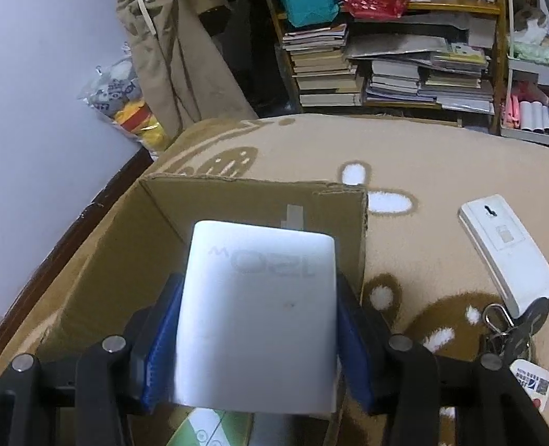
Operator: Where along the depth axis is the white remote near (x=505, y=252), counting from the camera?
Robot: around 8 in
Operator: How far away from the viewer does the keys near (x=513, y=333) sit?
Robot: around 6 in
Operator: From the camera's point of view, which is nearer: the white charger near (x=257, y=317) or the cardboard box near (x=257, y=197)?
Robot: the white charger
Operator: What distance is the surface at (x=68, y=149) from the camera at?
Robot: around 36 in
